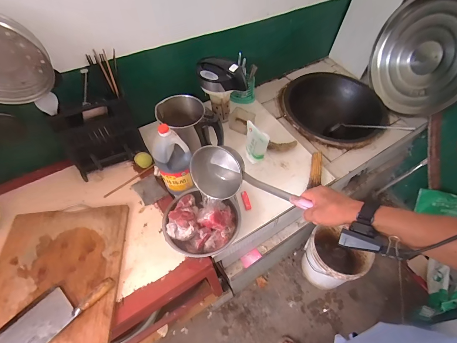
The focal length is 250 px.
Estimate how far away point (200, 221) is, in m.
0.764
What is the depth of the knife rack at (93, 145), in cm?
93.3
